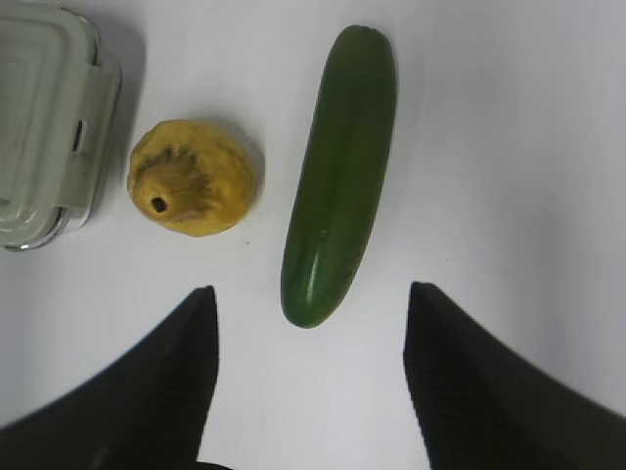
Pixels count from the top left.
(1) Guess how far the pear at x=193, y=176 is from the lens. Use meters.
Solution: 0.251 m
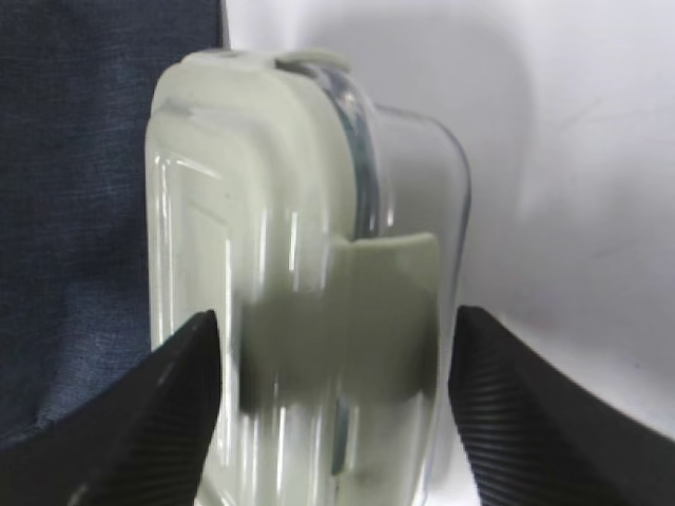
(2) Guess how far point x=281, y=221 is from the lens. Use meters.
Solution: 0.099 m
